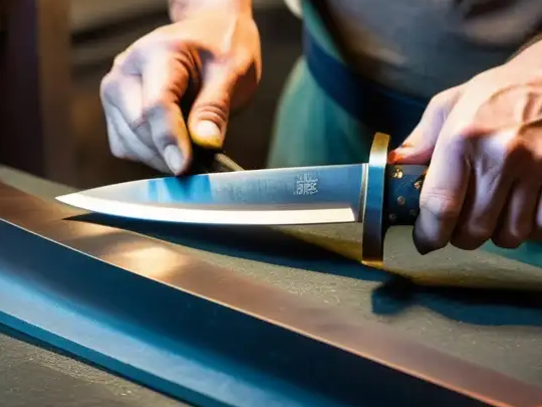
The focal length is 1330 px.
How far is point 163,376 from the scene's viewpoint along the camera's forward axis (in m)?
1.04

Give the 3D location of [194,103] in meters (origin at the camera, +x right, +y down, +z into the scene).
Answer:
(-0.08, -0.10, 1.34)

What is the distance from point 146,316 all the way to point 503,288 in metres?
0.35

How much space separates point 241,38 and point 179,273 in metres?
0.44

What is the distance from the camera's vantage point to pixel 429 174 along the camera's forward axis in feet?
3.83

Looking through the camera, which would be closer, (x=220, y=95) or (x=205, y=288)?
(x=205, y=288)

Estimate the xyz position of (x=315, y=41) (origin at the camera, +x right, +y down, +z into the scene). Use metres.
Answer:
(0.06, -0.20, 1.67)

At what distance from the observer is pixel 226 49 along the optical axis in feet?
4.63

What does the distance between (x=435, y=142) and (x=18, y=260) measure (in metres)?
0.39

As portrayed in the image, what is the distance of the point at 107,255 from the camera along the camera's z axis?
3.62 feet

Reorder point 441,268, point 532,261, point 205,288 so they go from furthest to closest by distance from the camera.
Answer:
1. point 532,261
2. point 441,268
3. point 205,288

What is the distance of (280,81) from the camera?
3.27 m

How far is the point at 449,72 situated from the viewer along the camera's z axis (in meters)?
1.51

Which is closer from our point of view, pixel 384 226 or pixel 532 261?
pixel 384 226

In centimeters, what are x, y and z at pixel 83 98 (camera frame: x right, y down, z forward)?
(-39, -22, 279)

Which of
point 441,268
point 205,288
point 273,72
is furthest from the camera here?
point 273,72

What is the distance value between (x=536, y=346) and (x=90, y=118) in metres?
1.83

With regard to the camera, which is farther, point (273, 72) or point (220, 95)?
point (273, 72)

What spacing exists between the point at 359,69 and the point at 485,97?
1.36 feet

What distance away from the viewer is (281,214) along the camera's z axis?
1.20 m

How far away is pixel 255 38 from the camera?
1.46m

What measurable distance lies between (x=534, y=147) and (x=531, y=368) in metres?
0.22

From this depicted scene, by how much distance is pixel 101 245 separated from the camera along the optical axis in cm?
113
